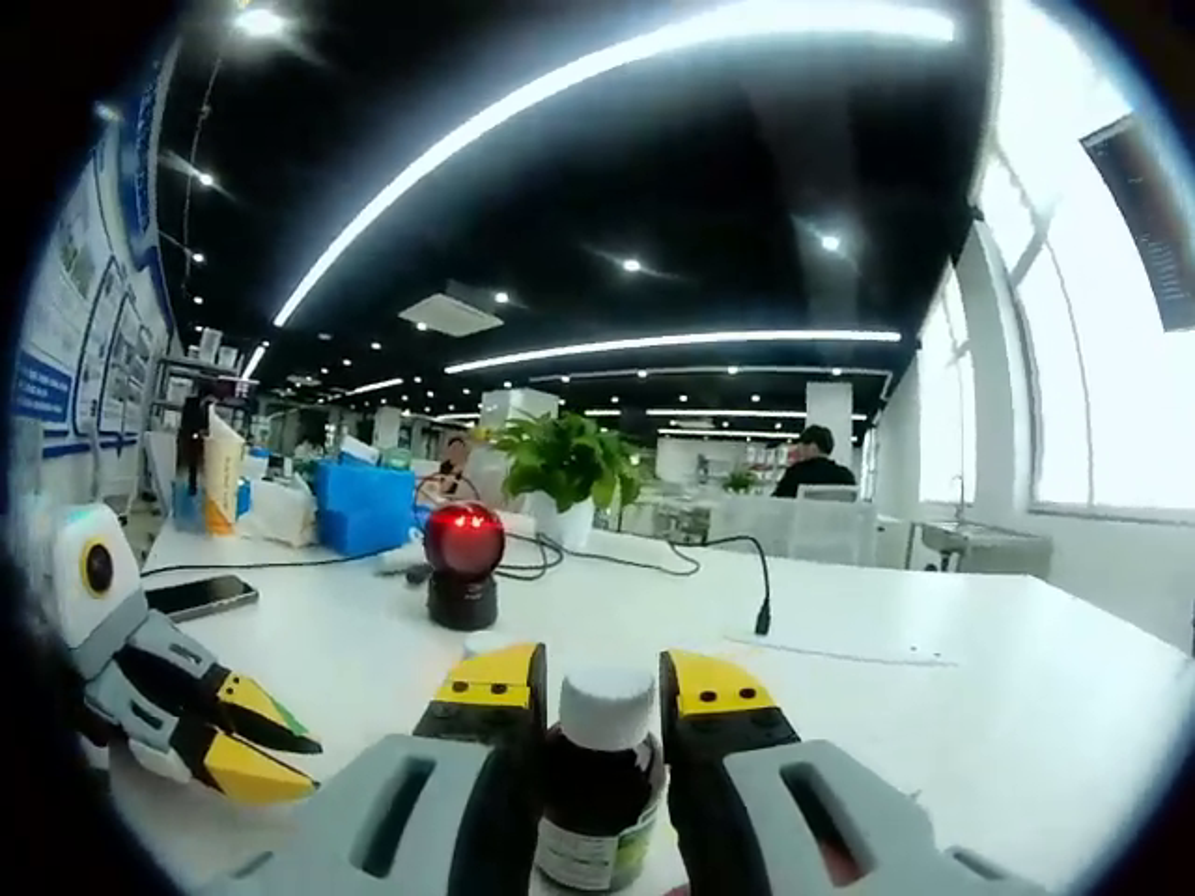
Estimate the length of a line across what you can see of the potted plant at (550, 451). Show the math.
Physical size ≈ 25.4 cm
Edges: (522, 420), (600, 506)
Size in pixels = √((600 - 522)² + (506 - 420)²) = 116 px
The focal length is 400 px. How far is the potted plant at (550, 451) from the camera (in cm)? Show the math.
Distance = focal length × physical size / size in pixels = 400 × 25.4 / 116 = 87.6 cm
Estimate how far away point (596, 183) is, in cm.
223.0
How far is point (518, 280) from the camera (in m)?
3.45
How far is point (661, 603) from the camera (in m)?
0.54
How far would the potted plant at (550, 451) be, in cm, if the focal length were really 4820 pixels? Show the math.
Distance = focal length × physical size / size in pixels = 4820 × 25.4 / 116 = 1055.4 cm
